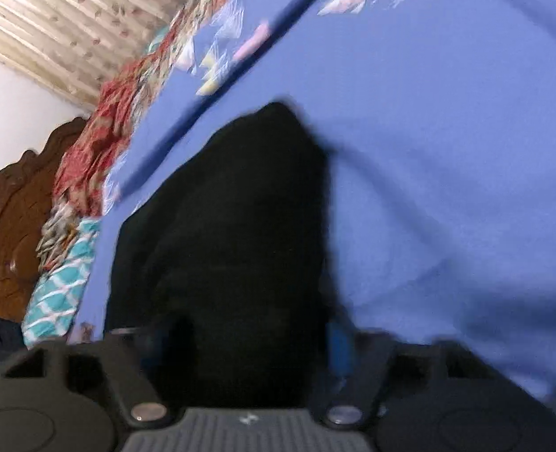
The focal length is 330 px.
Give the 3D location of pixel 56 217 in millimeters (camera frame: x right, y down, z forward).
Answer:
(-810, -41, 1031)

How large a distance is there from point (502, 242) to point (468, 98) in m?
0.086

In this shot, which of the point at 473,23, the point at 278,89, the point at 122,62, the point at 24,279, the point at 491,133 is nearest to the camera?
the point at 491,133

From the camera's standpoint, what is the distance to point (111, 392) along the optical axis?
0.191 ft

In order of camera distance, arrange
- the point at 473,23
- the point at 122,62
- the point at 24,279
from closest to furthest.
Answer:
1. the point at 473,23
2. the point at 24,279
3. the point at 122,62

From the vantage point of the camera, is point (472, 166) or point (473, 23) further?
point (473, 23)

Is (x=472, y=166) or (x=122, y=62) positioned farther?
(x=122, y=62)

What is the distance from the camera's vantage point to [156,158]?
0.768m

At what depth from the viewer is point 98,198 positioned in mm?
1025

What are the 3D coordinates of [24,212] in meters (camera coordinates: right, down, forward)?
(-1.046, -0.069, 1.091)

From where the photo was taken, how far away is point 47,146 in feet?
4.200

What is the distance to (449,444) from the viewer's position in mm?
44

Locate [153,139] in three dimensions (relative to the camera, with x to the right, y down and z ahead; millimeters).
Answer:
(-303, -218, 765)

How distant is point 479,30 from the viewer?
0.484 feet

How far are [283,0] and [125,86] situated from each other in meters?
0.806

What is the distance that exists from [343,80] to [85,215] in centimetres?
101.5

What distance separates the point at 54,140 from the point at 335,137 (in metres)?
1.600

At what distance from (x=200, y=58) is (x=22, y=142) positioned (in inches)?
49.83

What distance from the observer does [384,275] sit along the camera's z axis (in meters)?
0.145

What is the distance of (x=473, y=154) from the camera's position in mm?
126

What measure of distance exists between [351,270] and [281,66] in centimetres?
33.8

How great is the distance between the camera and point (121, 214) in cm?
82.9

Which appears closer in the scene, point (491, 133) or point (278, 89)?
point (491, 133)
